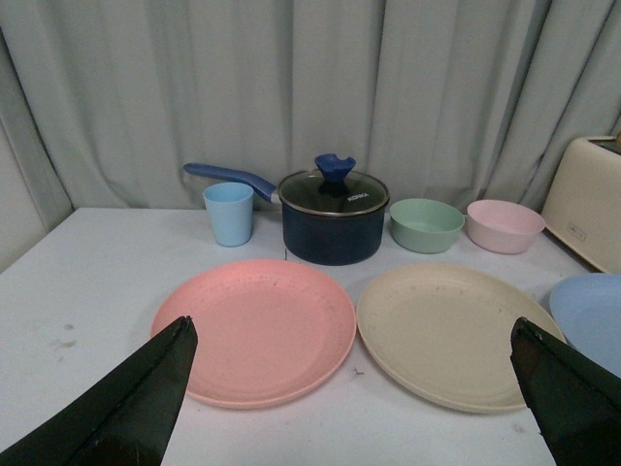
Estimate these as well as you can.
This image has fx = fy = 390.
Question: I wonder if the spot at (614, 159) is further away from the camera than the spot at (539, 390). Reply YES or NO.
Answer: YES

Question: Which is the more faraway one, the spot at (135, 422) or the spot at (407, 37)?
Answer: The spot at (407, 37)

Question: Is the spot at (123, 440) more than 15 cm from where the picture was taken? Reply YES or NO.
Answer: NO

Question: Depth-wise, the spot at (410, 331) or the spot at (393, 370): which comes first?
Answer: The spot at (393, 370)

